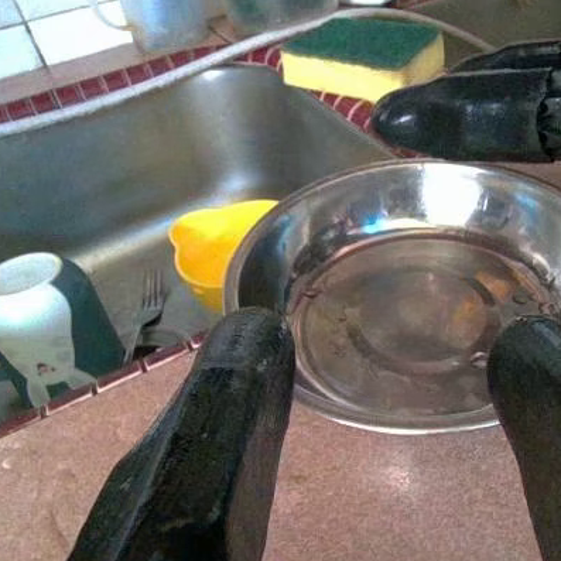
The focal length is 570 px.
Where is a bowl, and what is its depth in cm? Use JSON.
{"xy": [397, 266], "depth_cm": 25.8}
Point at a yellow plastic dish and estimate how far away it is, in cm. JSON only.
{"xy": [207, 238], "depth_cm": 46.7}
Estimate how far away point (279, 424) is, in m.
0.09
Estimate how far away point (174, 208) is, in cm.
53.7
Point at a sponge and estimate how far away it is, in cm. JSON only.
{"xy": [363, 58], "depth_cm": 38.0}
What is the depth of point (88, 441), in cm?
20.7
